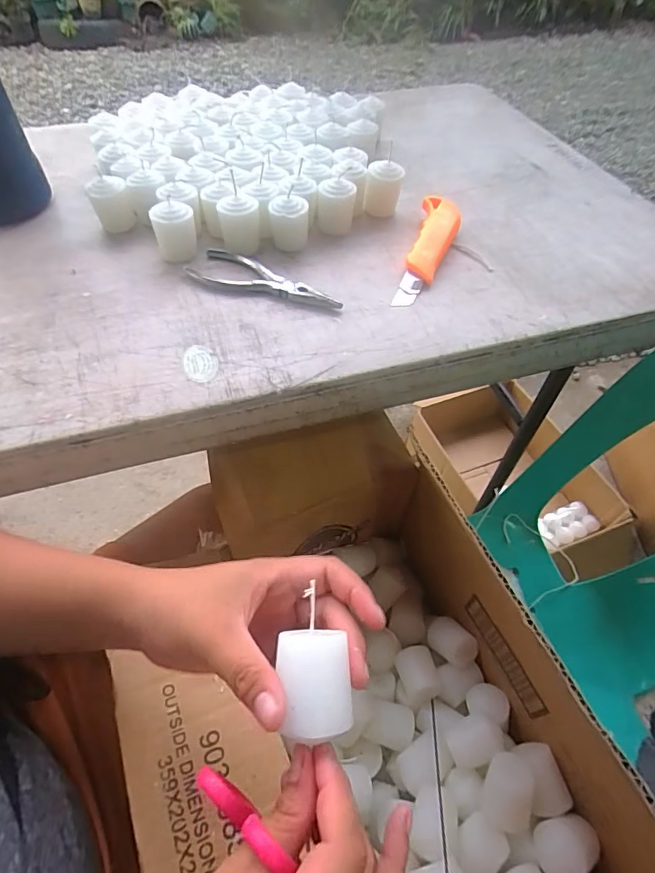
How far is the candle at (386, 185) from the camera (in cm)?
50.2
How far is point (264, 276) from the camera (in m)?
0.42
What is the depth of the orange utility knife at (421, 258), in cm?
45.7
